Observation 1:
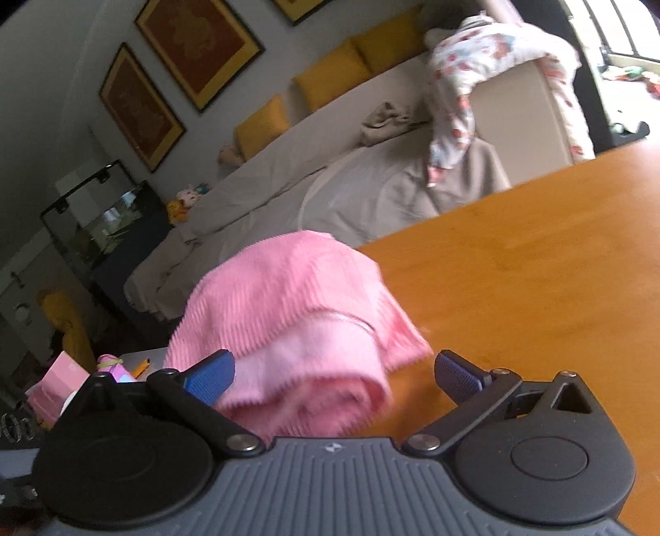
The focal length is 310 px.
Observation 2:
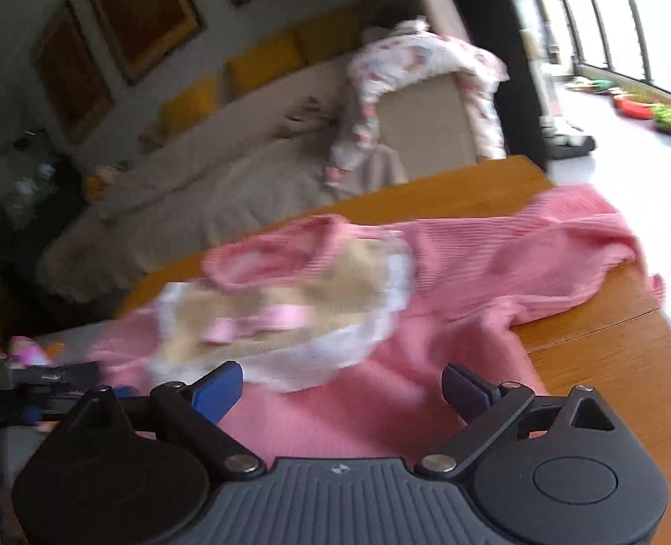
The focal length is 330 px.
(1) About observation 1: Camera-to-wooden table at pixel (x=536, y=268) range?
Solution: I'd estimate 16.5 centimeters.
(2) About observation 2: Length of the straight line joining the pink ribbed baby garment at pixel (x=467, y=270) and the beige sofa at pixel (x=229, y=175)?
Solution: Estimated: 114.1 centimeters.
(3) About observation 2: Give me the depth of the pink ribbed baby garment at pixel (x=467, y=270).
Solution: The depth is 20.3 centimeters.
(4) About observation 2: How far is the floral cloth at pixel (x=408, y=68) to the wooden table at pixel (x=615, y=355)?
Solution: Around 71.7 centimeters, point to point.
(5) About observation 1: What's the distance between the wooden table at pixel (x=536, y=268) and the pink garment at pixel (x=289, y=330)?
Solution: roughly 15.6 centimeters
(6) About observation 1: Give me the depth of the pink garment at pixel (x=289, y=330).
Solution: Roughly 16.3 centimeters from the viewpoint.
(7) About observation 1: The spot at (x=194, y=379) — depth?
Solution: Approximately 9.6 centimeters.
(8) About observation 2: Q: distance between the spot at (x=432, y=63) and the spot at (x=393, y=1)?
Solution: My estimate is 72.7 centimeters.
